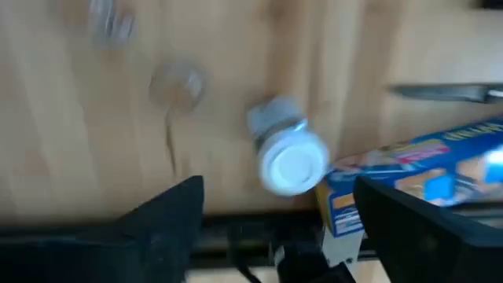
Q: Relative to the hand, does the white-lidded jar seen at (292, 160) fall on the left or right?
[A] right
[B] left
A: A
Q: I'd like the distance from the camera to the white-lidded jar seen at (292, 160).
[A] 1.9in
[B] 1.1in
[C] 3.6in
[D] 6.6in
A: D
